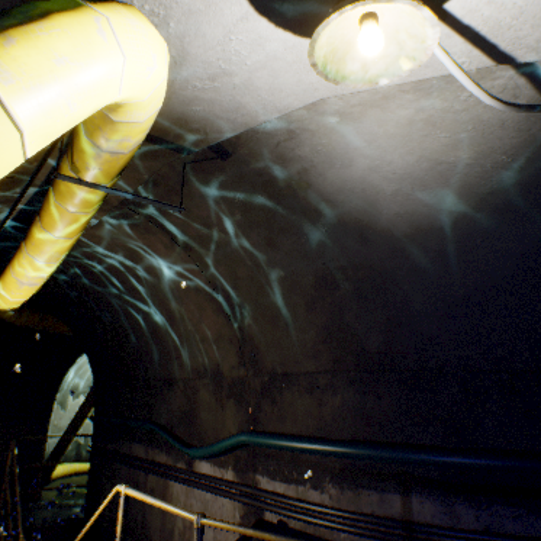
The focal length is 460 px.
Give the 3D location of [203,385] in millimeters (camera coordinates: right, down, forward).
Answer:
(-859, 1401, 5964)

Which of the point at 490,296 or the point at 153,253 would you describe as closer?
the point at 490,296

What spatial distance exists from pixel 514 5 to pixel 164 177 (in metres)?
2.87

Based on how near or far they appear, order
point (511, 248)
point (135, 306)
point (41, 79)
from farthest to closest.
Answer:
point (135, 306)
point (511, 248)
point (41, 79)

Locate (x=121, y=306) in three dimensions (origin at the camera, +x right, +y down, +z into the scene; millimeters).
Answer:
(-2307, 532, 7048)

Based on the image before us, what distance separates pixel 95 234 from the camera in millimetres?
5511

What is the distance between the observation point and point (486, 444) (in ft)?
12.3

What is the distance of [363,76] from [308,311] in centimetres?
269

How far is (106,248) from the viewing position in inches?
229

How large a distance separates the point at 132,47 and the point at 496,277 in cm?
313

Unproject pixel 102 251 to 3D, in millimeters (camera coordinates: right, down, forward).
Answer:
(-2223, -262, 5940)

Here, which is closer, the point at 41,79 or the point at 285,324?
the point at 41,79

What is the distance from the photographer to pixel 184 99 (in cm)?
284

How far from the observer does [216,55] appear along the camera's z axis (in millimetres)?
2463

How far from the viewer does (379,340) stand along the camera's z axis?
13.5 feet

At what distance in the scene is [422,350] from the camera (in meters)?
3.93

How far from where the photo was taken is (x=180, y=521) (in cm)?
605

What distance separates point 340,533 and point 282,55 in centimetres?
373

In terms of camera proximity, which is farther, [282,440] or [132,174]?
[282,440]

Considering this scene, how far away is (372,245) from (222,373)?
2653mm

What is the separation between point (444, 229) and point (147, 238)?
3160 mm

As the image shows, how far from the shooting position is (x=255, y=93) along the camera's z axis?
2.80 metres

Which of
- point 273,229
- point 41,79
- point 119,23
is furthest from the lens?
point 273,229
